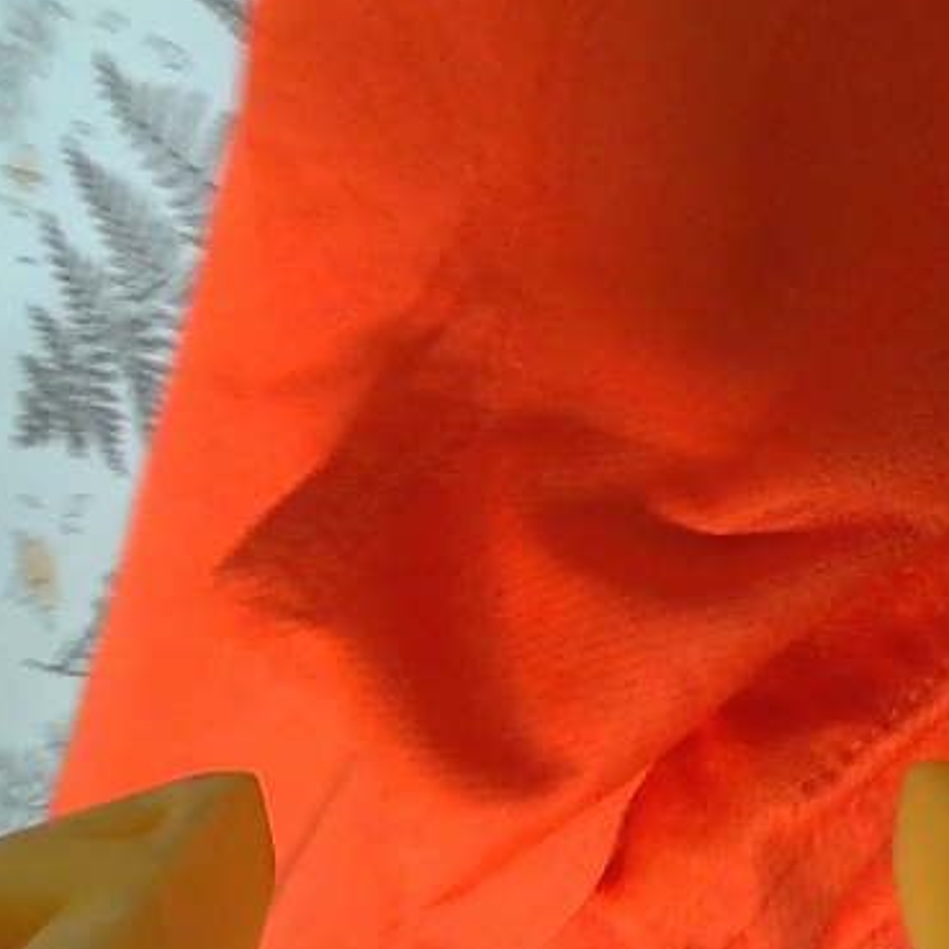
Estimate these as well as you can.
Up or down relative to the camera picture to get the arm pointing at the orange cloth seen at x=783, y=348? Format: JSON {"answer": "up"}
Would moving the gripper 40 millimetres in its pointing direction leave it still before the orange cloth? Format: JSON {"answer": true}
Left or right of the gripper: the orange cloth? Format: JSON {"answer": "right"}
